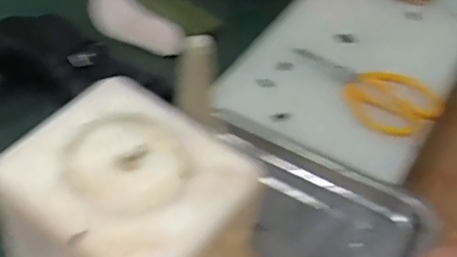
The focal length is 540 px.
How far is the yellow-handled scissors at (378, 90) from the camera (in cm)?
65.8
